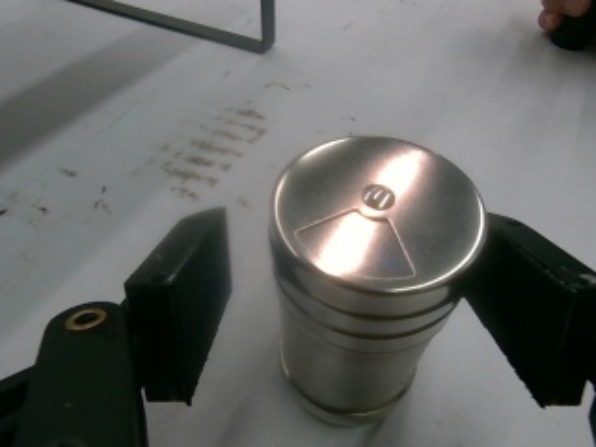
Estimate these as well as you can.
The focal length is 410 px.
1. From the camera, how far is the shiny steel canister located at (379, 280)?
About 64 millimeters
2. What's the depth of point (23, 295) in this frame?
About 151 millimeters
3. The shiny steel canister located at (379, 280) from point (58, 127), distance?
About 214 millimeters
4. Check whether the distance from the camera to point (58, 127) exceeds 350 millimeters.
No
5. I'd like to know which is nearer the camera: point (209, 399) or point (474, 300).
Point (474, 300)
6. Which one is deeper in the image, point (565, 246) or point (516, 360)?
Point (565, 246)
